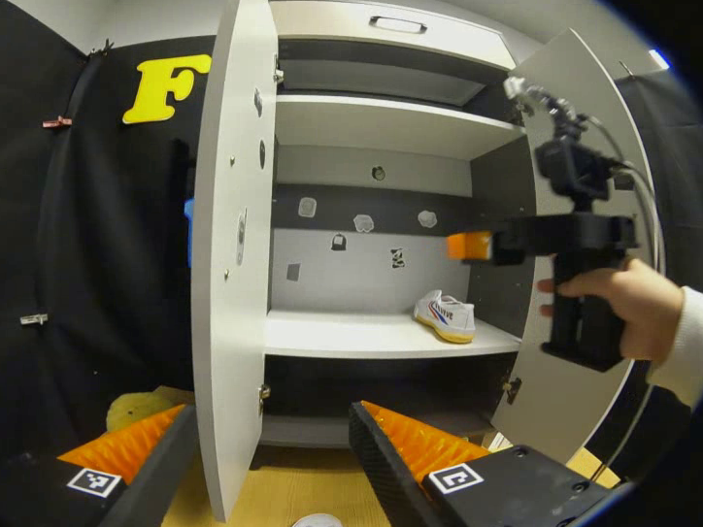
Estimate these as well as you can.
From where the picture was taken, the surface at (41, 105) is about 46.6 centimeters away.
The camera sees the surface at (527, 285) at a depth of 52.4 centimeters.
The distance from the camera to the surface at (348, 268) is 73.9 centimeters.
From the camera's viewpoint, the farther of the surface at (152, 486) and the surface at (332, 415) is the surface at (332, 415).
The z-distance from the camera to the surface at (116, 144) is 70.9 centimeters.
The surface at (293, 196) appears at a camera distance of 70.6 centimeters.
